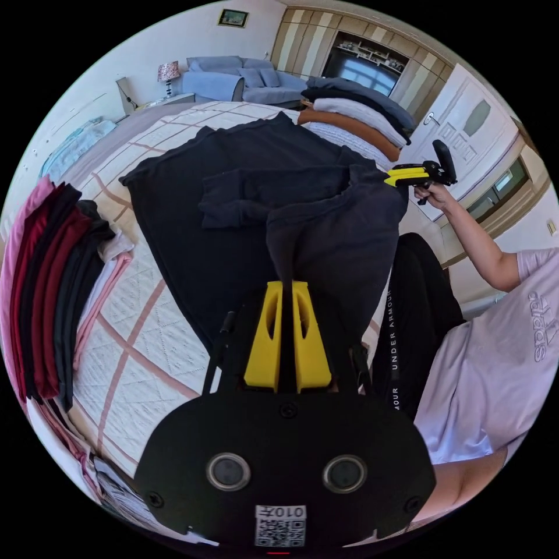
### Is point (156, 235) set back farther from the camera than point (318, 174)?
No.

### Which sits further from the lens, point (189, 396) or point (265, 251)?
Point (265, 251).

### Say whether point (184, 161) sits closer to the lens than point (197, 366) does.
No.

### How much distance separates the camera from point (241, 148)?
About 11.6 in.

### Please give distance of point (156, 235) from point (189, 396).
About 8.8 in.

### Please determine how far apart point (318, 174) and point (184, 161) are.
About 11.7 in.

